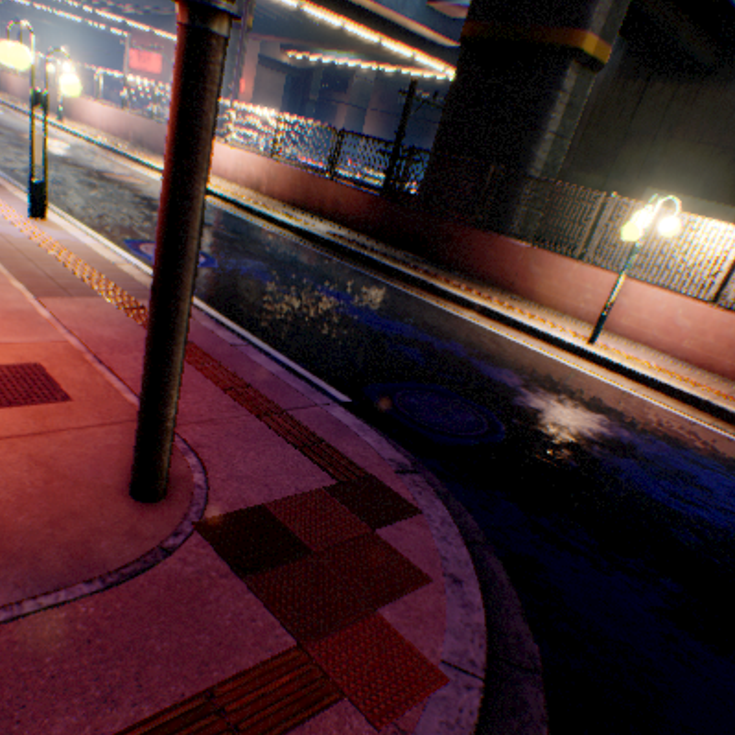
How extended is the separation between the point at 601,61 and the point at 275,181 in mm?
8725

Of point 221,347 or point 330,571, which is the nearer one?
point 330,571

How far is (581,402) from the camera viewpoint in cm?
807

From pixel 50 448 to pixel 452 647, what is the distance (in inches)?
103

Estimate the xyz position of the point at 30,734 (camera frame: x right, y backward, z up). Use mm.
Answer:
(-1177, -1798, -1276)

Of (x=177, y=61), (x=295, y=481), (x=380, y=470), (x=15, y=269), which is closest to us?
(x=177, y=61)

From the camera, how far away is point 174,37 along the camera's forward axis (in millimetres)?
54044

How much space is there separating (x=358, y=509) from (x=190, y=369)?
2234 mm

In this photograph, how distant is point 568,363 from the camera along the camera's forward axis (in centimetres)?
988

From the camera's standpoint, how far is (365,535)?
349cm

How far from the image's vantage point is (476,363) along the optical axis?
8.49m

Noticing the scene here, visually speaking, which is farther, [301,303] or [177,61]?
[301,303]

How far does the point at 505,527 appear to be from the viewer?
4.48 meters

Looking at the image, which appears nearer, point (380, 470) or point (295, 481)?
point (295, 481)

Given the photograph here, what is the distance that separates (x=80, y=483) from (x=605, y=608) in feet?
11.2

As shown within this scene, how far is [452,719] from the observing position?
2396mm

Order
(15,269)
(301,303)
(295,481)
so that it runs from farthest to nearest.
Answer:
(301,303) > (15,269) > (295,481)

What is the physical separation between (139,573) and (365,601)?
115 centimetres

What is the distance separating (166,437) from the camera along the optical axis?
122 inches

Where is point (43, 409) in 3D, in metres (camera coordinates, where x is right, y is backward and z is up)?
(-2.22, -3.83, -0.29)

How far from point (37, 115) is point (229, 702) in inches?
1196

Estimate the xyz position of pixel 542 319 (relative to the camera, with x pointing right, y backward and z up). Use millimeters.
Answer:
(3213, -11650, 809)

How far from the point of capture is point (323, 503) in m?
3.69
